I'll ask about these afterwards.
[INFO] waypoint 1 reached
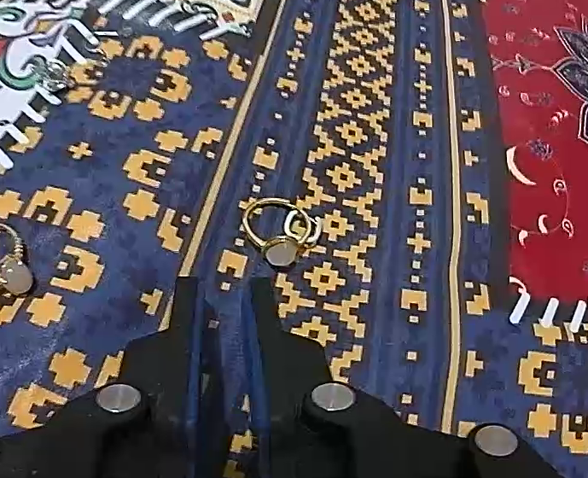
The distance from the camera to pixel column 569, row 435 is 11.7 centimeters.
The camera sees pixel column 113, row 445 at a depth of 7.1 centimeters.
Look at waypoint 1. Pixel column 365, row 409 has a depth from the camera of 8.0 centimeters.
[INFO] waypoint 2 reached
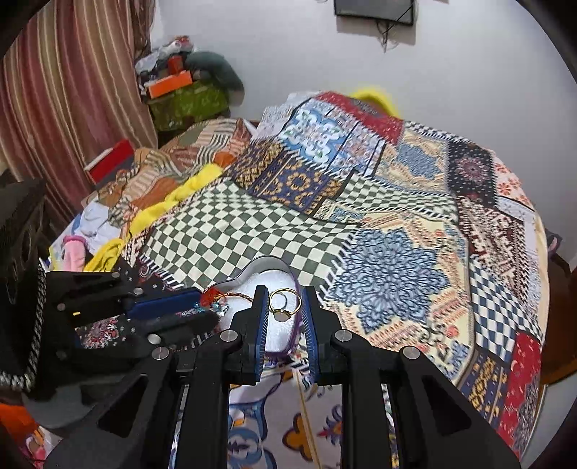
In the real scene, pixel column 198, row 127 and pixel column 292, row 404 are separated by 111.9 centimeters, point to point.
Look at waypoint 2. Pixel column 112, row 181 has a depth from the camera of 71.7 centimeters.
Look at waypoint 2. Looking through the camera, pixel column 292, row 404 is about 13.4 centimeters away.
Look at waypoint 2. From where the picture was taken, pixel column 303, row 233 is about 27.7 centimeters away.
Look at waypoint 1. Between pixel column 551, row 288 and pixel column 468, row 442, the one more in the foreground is pixel column 468, row 442.
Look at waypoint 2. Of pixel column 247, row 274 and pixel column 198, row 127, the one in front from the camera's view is pixel column 247, row 274.
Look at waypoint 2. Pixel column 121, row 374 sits 7.6 centimeters from the camera.
